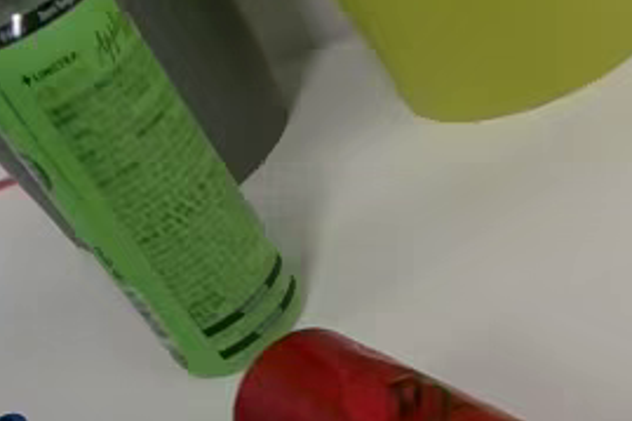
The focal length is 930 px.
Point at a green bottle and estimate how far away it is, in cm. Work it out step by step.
Pixel: (64, 76)
Edges: (38, 178), (170, 84)
Size in the image = sqrt((170 - 38)^2 + (178 - 84)^2) = 162 px
Actual size ≈ 6.0 cm
Distance from the camera = focal length * actual size / size in the image = 930 * 6.0 / 162 = 34.4 cm
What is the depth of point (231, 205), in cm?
37.3
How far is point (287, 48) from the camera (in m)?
0.672
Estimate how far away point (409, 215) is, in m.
0.428
